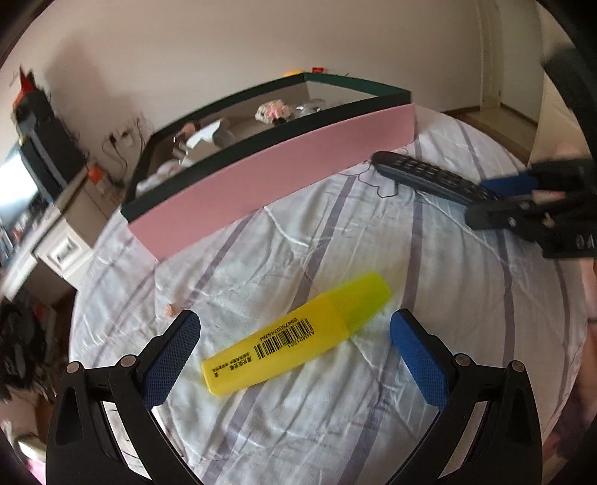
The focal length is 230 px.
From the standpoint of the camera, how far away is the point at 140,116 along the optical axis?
85.1 cm

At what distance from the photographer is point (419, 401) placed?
0.073 meters

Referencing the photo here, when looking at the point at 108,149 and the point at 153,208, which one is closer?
the point at 153,208

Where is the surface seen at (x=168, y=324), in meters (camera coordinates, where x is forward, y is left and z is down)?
(0.128, 0.081, 0.051)

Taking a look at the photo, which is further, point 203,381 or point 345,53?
point 345,53

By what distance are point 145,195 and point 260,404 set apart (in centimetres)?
14.8

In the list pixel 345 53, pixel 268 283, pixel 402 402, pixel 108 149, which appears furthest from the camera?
pixel 345 53

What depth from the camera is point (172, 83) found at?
82.2cm

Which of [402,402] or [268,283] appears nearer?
[402,402]

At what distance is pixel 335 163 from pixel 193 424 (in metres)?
0.210

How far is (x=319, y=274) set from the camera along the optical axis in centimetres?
13.1

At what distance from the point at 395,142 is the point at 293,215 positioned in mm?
131

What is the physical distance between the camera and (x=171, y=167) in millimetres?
173

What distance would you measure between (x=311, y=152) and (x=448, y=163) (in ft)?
0.421

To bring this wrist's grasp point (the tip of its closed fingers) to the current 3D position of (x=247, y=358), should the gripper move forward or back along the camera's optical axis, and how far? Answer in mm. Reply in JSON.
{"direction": "back", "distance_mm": 34}

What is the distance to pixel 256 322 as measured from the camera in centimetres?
11.9

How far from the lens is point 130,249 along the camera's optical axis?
0.622ft

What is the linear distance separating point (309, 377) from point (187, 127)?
1.064 feet

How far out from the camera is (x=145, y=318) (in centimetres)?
13.3

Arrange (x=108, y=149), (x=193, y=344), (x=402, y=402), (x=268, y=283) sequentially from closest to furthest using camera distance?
(x=402, y=402) → (x=193, y=344) → (x=268, y=283) → (x=108, y=149)

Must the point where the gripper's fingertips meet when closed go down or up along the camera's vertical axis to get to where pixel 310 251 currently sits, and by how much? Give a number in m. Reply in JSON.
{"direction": "up", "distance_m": 0.031}

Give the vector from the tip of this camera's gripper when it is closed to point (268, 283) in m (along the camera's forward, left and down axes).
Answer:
(0.003, 0.014, -0.012)

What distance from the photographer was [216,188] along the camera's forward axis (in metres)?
0.155

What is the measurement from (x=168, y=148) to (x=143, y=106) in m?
0.958

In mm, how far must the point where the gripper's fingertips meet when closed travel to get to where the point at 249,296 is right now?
26

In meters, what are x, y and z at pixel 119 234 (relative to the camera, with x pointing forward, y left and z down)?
(0.214, 0.203, -0.013)

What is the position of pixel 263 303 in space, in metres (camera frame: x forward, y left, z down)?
(0.126, 0.016, 0.033)
